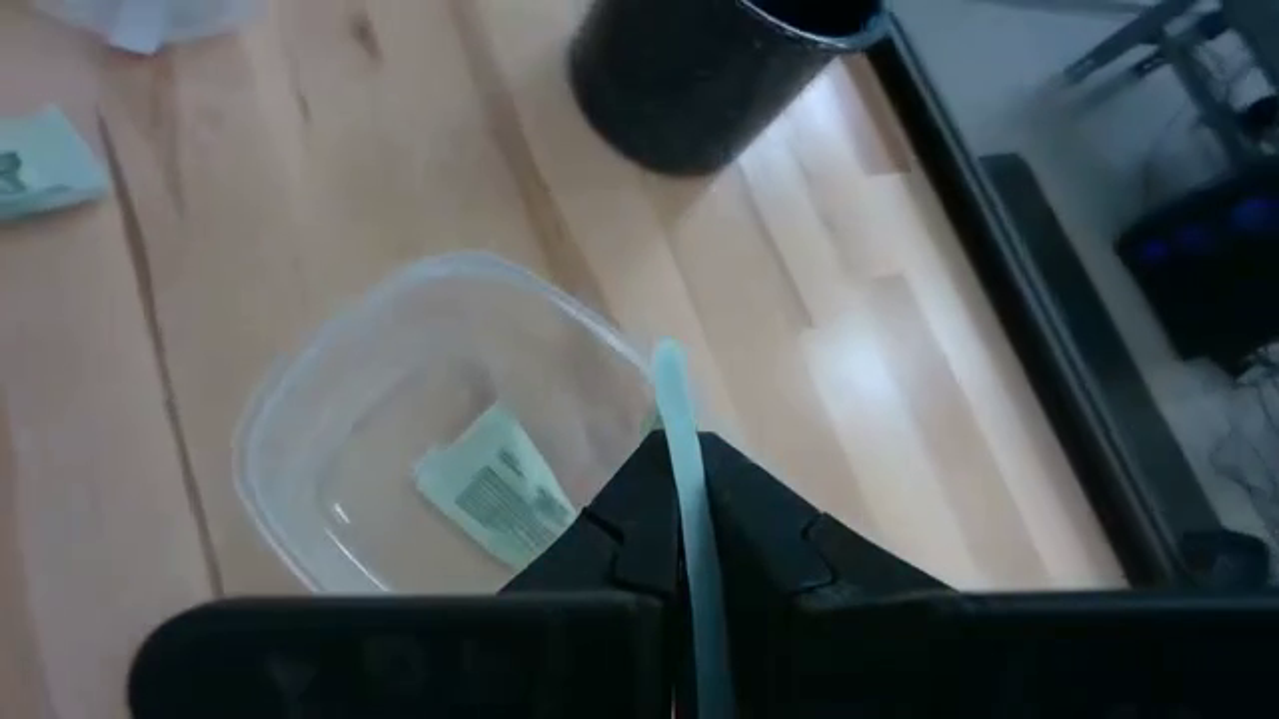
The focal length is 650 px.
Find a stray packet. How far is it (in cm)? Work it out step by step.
Position in the image: (486, 480)
Endpoints: (456, 524), (545, 459)
Span in pixels = sqrt((545 - 456)^2 + (524 - 459)^2) = 110 px
Real span ≈ 3.2 cm
Depth = focal length * real span / span in pixels = 650 * 3.2 / 110 = 18.9 cm
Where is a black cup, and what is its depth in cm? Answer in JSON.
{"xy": [690, 68], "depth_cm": 22.4}
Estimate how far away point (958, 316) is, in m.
0.330
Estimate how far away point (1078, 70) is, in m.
2.502
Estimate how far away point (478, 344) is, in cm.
21.6
